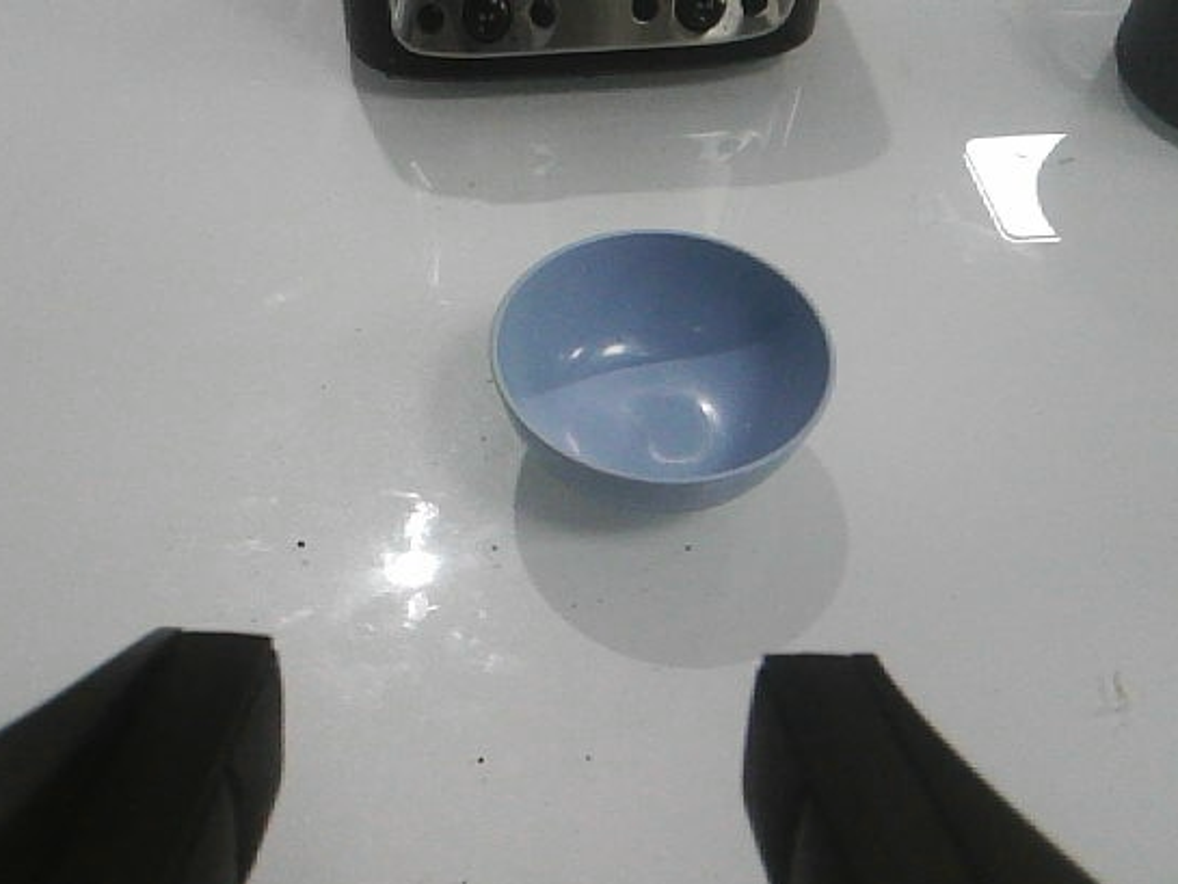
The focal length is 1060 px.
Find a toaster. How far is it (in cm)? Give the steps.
Pixel: (405, 37)
Endpoints: (351, 38), (802, 38)
Size in the image = 802 - 351 = 451 px
Real size ≈ 25.3 cm
Distance from the camera = focal length · real size / size in the image = 1060 · 25.3 / 451 = 59.5 cm
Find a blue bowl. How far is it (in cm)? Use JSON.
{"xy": [664, 368], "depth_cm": 47.6}
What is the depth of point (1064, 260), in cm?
52.3
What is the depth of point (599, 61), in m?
0.59
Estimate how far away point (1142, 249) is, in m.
0.53
